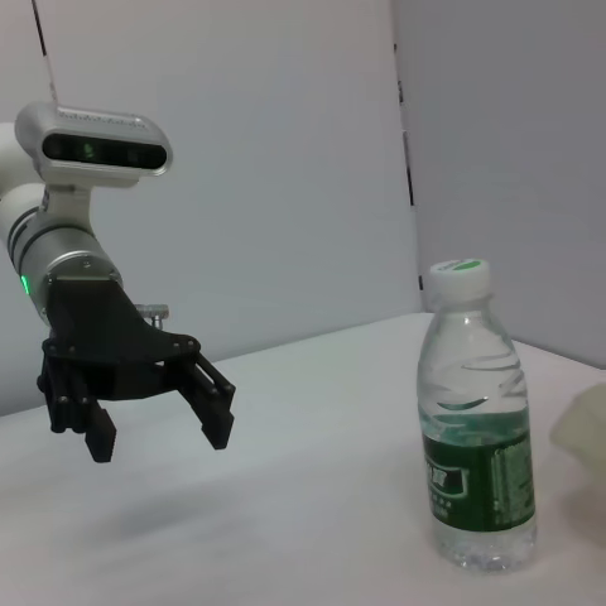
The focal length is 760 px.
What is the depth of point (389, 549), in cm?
49.2
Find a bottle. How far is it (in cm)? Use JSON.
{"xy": [472, 390], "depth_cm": 42.5}
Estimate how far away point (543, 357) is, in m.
0.771
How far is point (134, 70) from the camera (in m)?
0.853
